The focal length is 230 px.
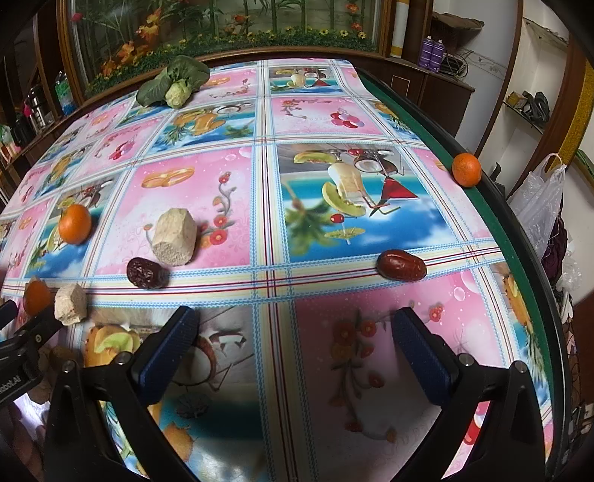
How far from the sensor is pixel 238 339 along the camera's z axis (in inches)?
4.12

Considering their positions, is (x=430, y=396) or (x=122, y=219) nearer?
(x=430, y=396)

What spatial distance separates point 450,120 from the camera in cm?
108.3

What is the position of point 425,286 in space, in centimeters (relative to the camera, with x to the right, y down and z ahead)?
(7.8, 2.7, 12.2)

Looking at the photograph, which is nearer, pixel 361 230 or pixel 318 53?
pixel 361 230

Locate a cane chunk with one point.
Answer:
(175,238)

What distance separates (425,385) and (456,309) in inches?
2.70

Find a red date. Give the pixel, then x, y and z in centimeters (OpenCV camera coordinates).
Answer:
(401, 265), at (5.7, 1.3, 11.7)

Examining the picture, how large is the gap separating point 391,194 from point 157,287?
17.5cm

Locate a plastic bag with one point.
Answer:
(538, 208)

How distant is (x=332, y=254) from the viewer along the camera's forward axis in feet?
0.445

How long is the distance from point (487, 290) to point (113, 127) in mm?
557

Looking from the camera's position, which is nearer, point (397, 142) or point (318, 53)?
point (397, 142)

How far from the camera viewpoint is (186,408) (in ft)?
0.264

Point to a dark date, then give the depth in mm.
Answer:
(146, 273), 107 mm

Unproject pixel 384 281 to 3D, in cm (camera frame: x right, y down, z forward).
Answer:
(5.0, 2.3, 12.5)

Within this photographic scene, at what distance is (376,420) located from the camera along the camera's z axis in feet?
0.261

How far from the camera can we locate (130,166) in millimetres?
194

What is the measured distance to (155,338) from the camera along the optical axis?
74mm

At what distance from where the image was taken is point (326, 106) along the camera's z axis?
0.275m

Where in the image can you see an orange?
(466, 169)

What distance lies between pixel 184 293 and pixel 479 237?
0.216 m
